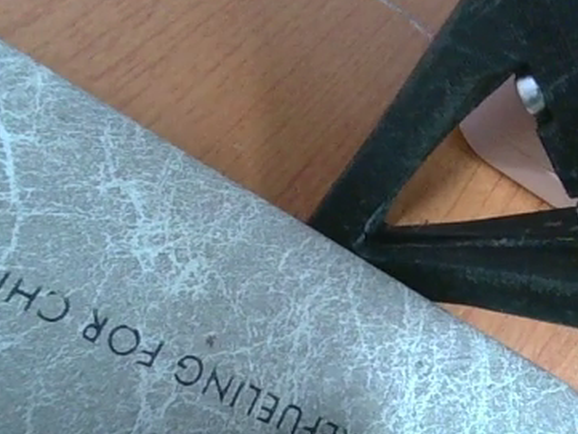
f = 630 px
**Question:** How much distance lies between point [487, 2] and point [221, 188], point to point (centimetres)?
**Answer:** 4.9

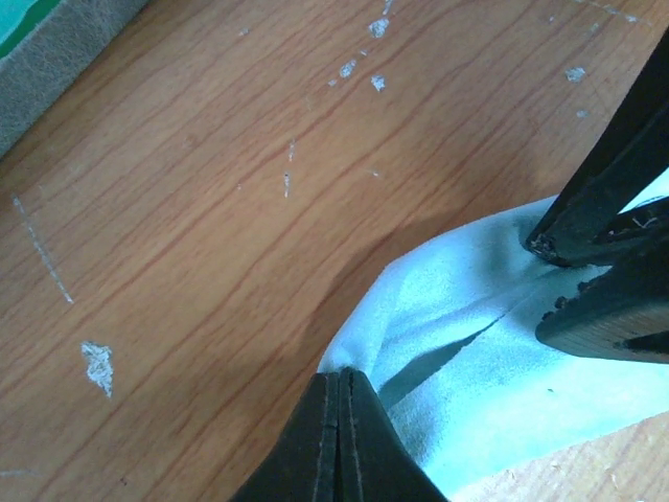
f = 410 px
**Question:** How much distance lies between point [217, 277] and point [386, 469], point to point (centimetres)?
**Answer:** 6.2

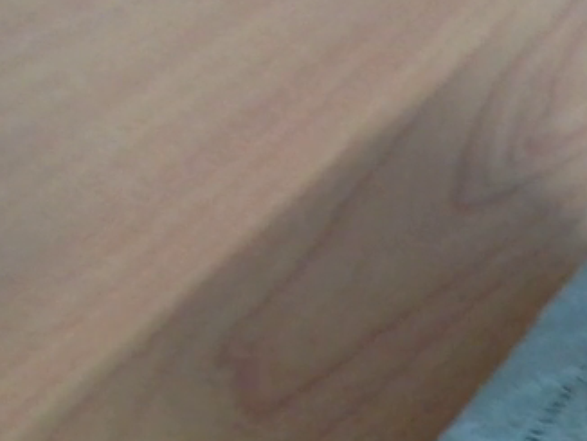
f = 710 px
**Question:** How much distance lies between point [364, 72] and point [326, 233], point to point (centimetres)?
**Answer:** 5.5

